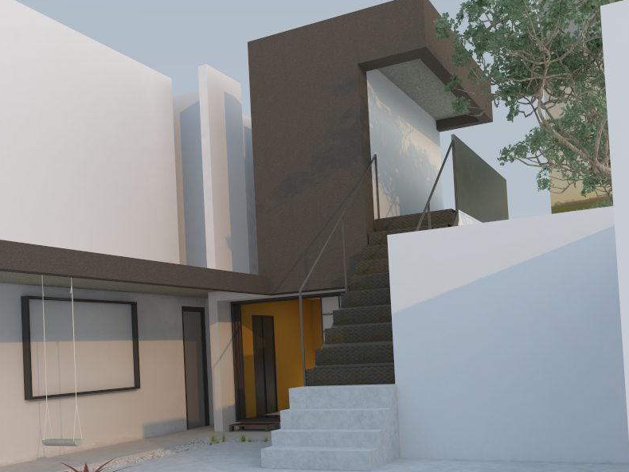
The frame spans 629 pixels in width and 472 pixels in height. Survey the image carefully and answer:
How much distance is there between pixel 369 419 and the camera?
6.60 metres

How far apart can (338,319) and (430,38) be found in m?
4.08

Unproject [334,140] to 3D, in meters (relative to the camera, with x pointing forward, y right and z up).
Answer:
(10.02, 0.28, 1.31)

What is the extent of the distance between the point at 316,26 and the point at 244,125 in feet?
12.9

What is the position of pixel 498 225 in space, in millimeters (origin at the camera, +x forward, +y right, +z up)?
(6630, 1727, 97)

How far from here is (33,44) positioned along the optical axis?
31.6 ft

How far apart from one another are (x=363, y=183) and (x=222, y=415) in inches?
165

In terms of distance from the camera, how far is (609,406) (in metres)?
5.95

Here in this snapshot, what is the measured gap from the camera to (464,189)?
992cm

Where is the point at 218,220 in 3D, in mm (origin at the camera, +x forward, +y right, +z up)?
(11341, -1521, 243)

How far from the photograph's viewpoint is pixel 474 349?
6.57 m

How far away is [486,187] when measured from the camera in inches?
438

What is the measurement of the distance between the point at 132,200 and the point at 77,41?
2282 millimetres

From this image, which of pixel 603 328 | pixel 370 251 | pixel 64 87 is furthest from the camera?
pixel 64 87

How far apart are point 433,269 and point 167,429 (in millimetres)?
5879

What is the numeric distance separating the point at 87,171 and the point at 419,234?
17.5 feet

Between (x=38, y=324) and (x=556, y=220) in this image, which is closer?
(x=556, y=220)

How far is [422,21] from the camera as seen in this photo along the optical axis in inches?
378

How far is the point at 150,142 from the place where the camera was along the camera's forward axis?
37.5 feet

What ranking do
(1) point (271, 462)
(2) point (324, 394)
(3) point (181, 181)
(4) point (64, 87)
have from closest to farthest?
1. (1) point (271, 462)
2. (2) point (324, 394)
3. (4) point (64, 87)
4. (3) point (181, 181)

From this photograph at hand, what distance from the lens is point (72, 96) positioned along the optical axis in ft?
33.1

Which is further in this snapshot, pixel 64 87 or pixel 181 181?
pixel 181 181

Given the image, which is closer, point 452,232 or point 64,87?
point 452,232
